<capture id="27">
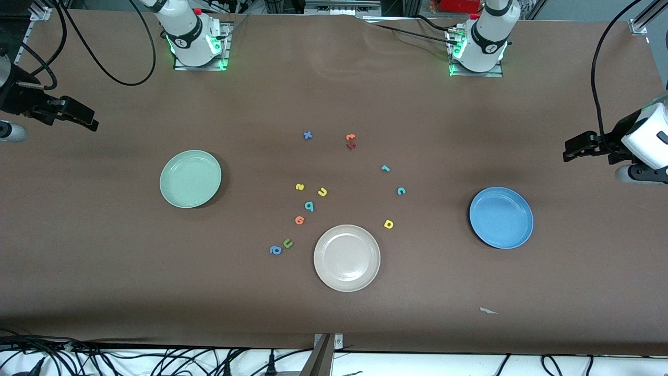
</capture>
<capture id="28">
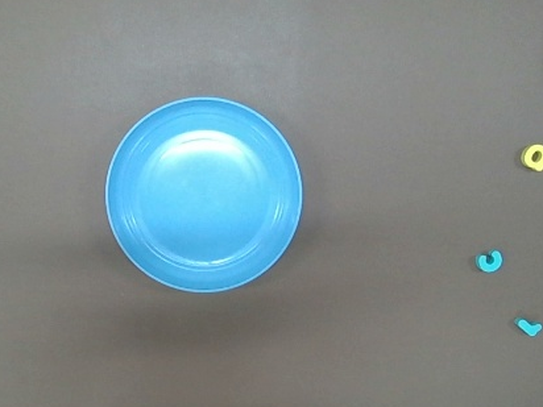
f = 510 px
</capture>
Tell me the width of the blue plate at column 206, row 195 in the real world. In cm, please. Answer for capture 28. 20.0
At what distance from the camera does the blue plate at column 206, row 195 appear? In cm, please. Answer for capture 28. 53.6
